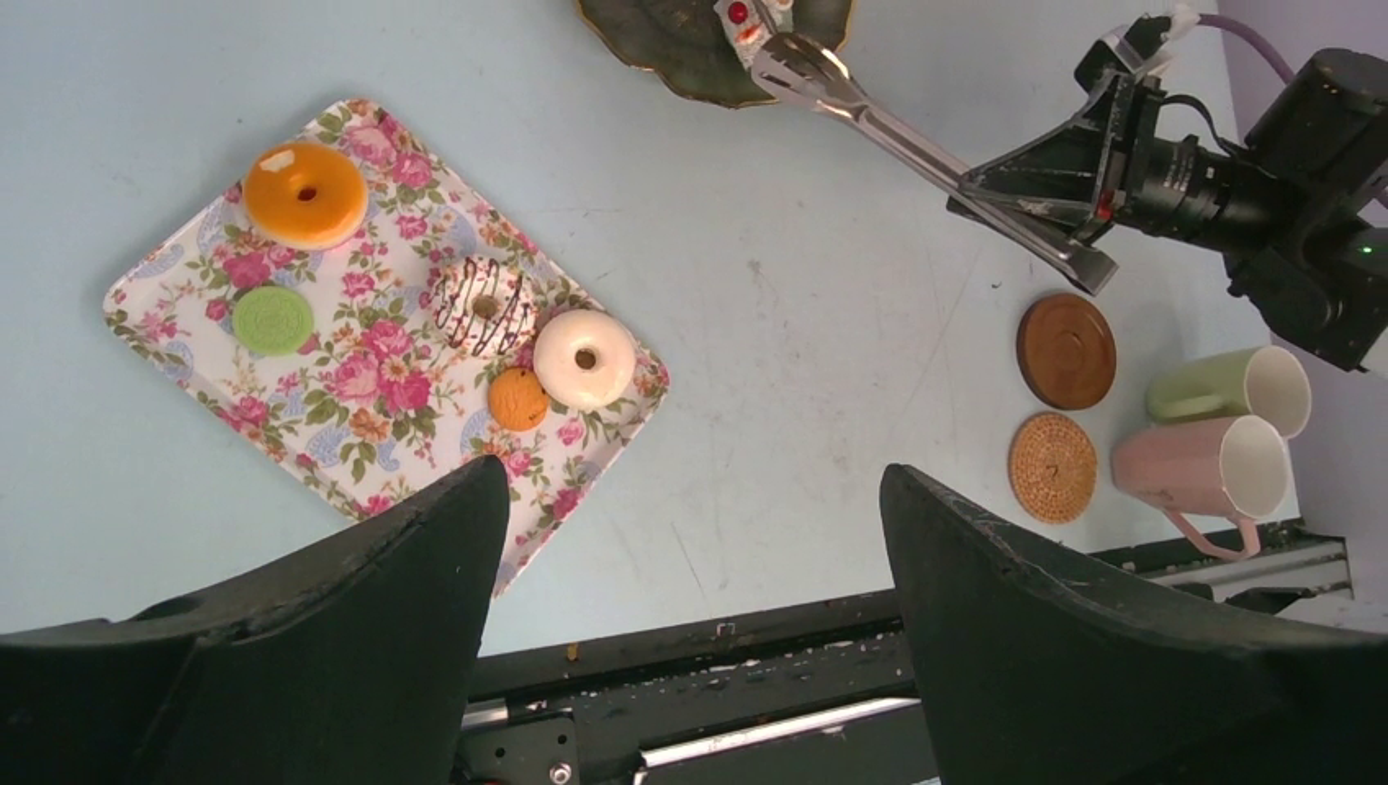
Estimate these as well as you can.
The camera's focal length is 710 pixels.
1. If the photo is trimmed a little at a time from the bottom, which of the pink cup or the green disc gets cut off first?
the pink cup
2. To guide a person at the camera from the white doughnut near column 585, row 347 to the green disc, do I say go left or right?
left
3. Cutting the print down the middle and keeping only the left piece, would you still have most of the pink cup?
no
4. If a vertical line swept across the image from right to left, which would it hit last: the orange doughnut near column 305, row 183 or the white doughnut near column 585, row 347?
the orange doughnut
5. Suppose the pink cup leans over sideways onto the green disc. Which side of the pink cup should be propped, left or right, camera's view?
left
